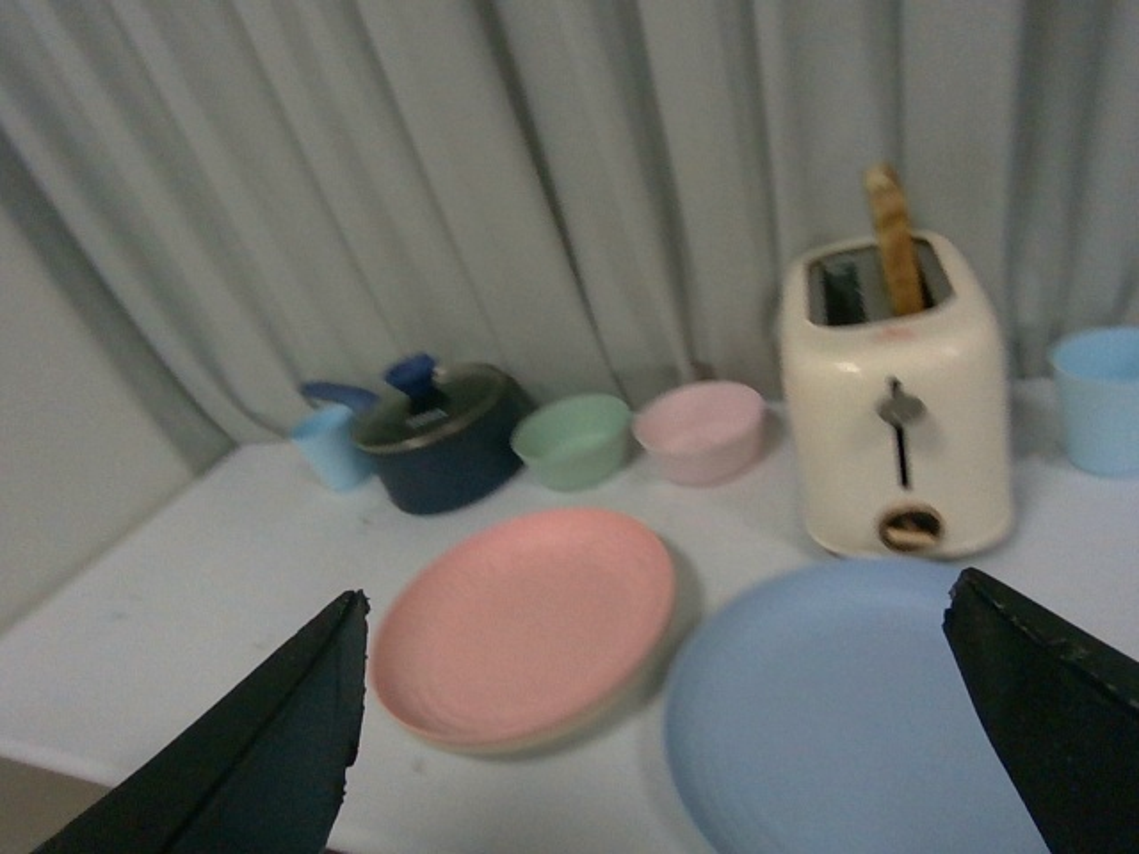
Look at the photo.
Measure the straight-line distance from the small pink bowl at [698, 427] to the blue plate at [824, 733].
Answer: Roughly 13.3 inches in a straight line.
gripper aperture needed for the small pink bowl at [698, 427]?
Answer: 4.5 inches wide.
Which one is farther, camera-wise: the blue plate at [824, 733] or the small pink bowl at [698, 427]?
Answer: The small pink bowl, I'd say.
